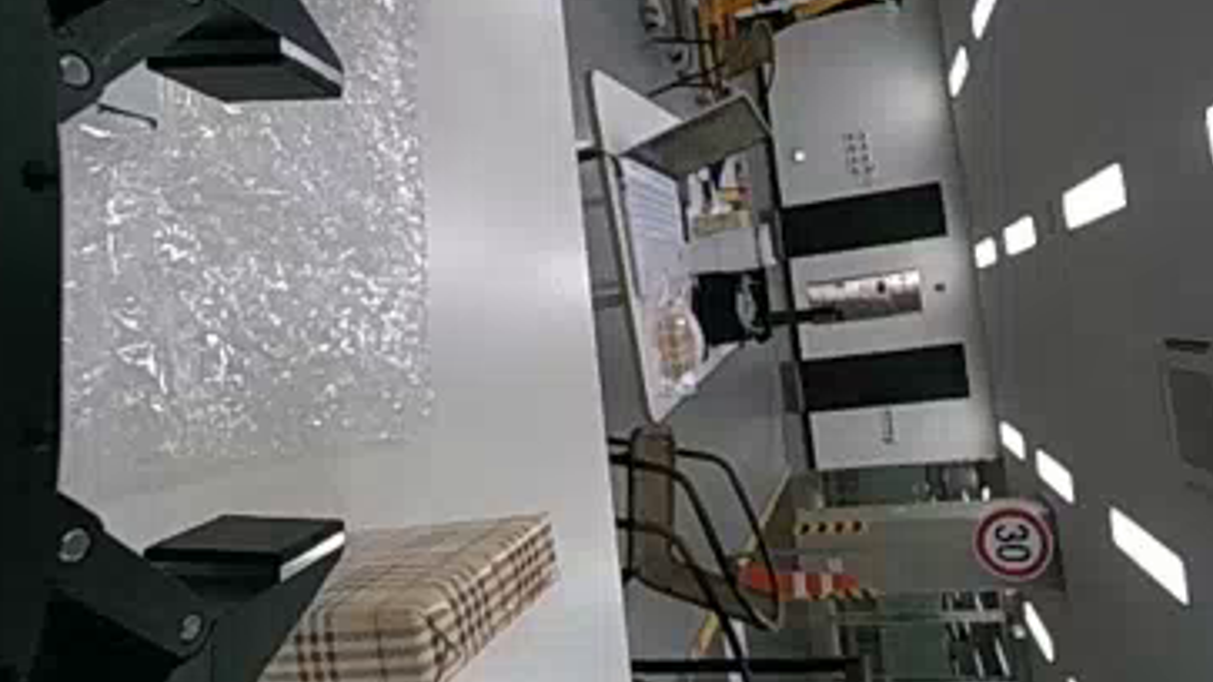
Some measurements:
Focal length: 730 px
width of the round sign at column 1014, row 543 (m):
0.45
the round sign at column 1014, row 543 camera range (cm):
451
